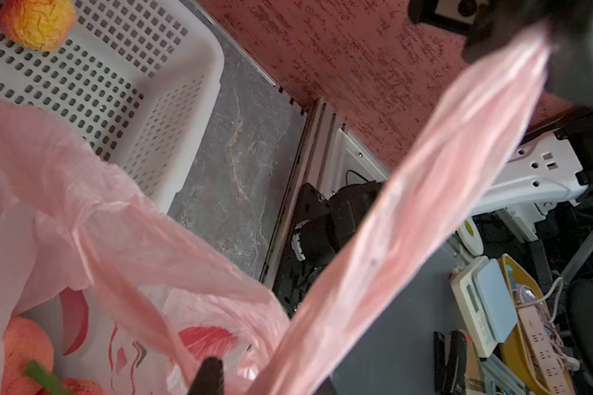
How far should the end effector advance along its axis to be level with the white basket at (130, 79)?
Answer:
39.9 cm
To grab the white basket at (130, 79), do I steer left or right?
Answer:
left
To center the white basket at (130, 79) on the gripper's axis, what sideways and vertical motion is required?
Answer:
left: 16.1 cm, then down: 4.9 cm
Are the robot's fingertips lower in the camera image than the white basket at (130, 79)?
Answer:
yes
